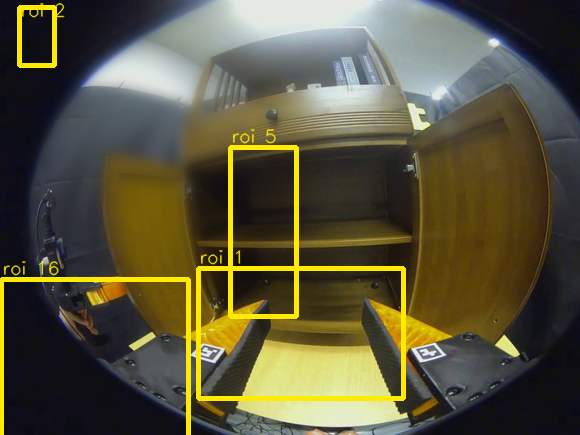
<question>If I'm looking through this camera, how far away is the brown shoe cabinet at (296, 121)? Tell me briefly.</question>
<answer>Roughly 14.0 in.</answer>
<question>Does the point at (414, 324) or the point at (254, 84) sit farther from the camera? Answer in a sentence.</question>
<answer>The point at (254, 84) lies farther out.</answer>
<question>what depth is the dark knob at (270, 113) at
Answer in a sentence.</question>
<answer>Its depth is about 14.0 in.</answer>
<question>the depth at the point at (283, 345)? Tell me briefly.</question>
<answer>About 19.0 in from the camera.</answer>
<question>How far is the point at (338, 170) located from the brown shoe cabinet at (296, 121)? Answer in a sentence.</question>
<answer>It's about 15.8 in.</answer>
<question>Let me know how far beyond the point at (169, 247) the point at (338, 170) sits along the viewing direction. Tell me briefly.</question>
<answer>Roughly 12.4 in farther from the camera.</answer>
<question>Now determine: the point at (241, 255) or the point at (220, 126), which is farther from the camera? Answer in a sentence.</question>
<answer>The point at (241, 255) sits farther back.</answer>
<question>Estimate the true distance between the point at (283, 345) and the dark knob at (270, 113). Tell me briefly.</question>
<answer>Roughly 27.9 in in a straight line.</answer>
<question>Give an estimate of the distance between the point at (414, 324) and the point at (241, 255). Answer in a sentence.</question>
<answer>It comes to 28.5 in.</answer>
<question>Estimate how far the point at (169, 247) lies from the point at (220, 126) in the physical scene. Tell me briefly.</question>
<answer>Approximately 13.8 in.</answer>
